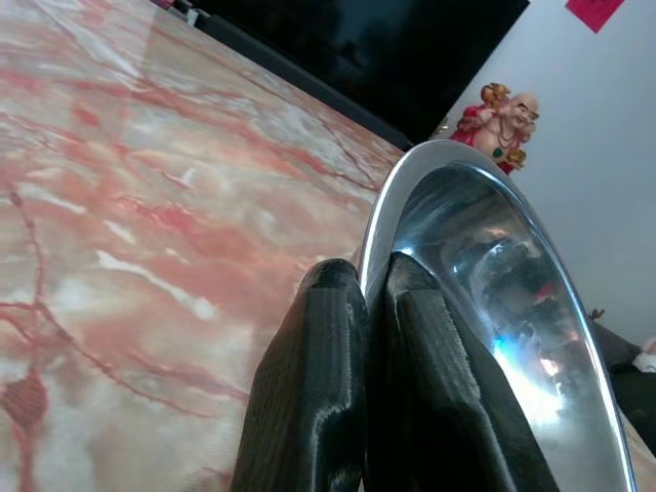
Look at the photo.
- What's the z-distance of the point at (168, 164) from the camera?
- 340 millimetres
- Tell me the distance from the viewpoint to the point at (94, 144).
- 307 millimetres
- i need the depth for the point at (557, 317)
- 203 millimetres
